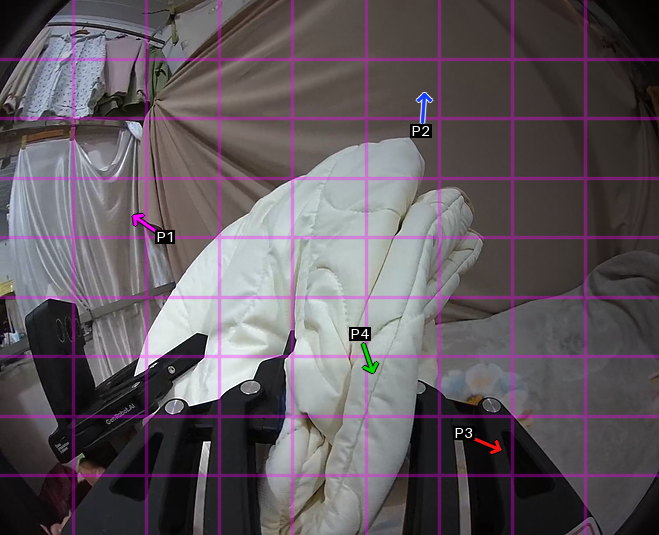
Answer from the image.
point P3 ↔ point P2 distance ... 53.9 cm
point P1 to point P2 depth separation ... 37.7 cm
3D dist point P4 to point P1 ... 106.6 cm
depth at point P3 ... 4.6 cm
